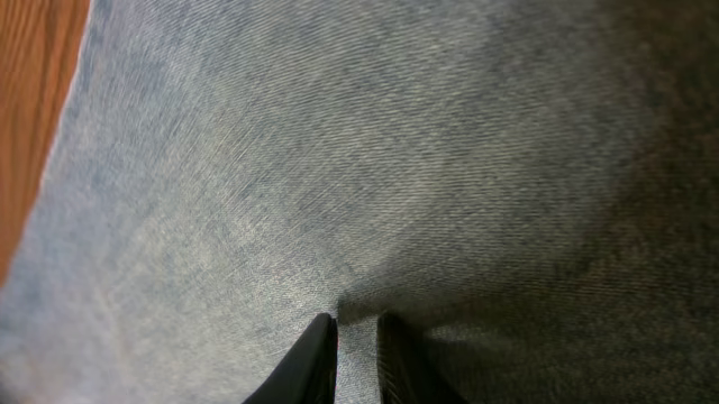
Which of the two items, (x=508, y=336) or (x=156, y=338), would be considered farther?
(x=156, y=338)

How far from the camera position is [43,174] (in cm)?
20.6

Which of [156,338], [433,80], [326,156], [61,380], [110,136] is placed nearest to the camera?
[433,80]

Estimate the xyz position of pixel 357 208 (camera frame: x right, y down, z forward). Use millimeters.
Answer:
(0, 2, 87)

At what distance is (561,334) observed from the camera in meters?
0.068

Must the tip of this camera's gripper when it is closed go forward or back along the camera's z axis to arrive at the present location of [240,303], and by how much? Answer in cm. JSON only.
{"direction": "forward", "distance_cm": 4.1}

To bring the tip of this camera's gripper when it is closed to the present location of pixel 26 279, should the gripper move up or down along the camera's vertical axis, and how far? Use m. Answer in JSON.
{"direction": "down", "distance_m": 0.034}

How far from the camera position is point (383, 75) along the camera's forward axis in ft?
0.240

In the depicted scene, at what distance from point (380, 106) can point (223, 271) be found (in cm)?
9.4

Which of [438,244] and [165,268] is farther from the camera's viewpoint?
[165,268]

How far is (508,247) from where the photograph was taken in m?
0.068

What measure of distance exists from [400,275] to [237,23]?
0.076 metres

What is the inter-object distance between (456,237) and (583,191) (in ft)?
0.080

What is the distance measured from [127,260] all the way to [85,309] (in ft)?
0.350

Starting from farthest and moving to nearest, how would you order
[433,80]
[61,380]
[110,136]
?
1. [61,380]
2. [110,136]
3. [433,80]

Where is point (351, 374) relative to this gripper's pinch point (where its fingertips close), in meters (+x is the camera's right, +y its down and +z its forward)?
(-0.001, 0.019, 0.017)

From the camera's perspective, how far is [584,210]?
0.059m

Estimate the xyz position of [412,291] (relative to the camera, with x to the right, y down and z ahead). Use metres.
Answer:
(0.013, 0.021, 0.086)

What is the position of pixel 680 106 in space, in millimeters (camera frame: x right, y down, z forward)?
(44, -13, 49)

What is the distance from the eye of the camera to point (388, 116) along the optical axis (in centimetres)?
7.5

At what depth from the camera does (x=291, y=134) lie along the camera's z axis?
93 mm

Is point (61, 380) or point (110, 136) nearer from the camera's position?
point (110, 136)

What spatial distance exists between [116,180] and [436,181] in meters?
0.150

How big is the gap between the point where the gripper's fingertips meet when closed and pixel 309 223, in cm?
3.2

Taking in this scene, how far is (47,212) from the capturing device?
0.225m

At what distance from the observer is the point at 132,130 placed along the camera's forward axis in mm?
139

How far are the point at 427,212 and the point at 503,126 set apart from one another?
23 millimetres
